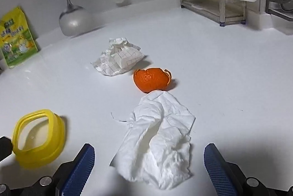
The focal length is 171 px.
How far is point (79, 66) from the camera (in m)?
0.292
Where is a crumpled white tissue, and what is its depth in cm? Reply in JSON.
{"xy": [158, 143], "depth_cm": 13.1}
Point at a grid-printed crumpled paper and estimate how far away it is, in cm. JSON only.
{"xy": [118, 58], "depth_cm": 21.8}
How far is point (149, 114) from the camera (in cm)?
17.0
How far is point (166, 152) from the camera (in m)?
0.124
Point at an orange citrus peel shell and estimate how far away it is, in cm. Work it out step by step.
Location: (152, 80)
Edges: (134, 82), (171, 77)
Apparent size = √((171 - 134)² + (82 - 77)²) = 37 px
Physical size ≈ 4.4 cm
Depth = focal length × physical size / apparent size = 171 × 4.4 / 37 = 20.3 cm
